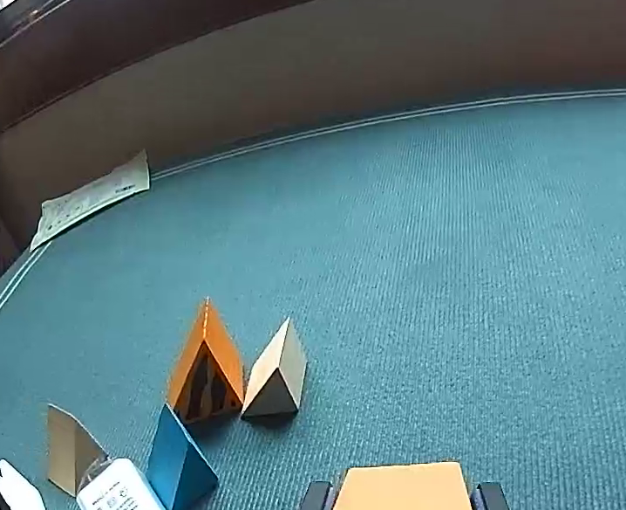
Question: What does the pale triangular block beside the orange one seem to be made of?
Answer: It seems to be made of wood.

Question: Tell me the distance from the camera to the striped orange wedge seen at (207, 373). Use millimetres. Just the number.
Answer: 219

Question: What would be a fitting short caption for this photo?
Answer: Triangular blocks on a teal surface

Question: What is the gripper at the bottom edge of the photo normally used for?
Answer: It is used for grasping and holding objects.

